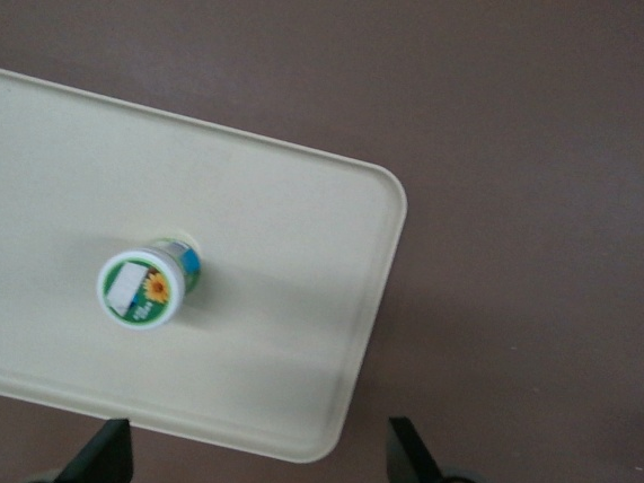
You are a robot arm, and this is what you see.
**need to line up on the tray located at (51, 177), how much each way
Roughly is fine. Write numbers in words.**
Left by eighteen centimetres, up by ten centimetres.

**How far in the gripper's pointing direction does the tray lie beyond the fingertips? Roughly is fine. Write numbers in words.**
Twenty-one centimetres.

